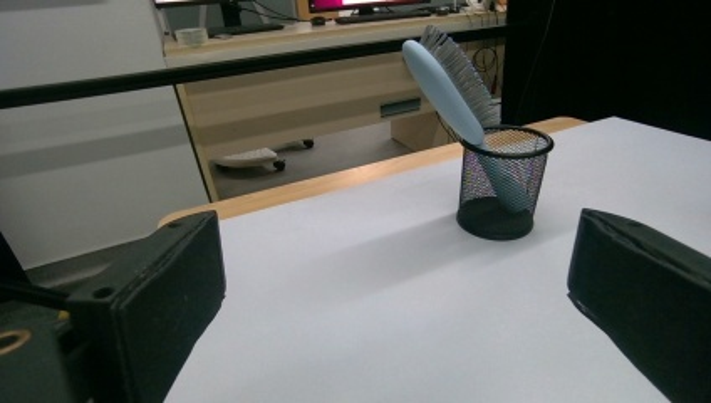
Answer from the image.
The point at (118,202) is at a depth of 133.9 cm.
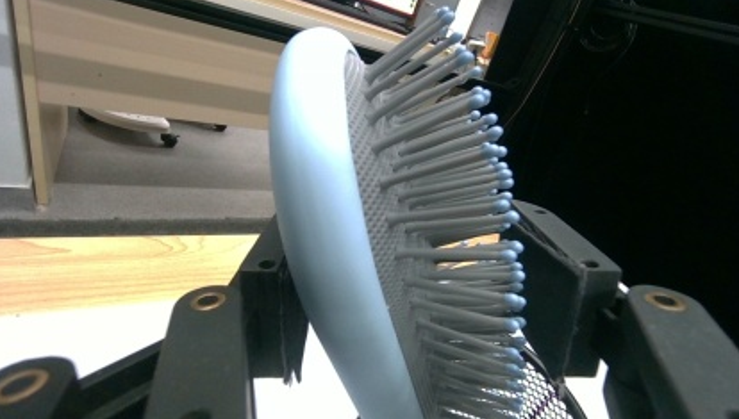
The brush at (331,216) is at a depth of 6.5 cm.
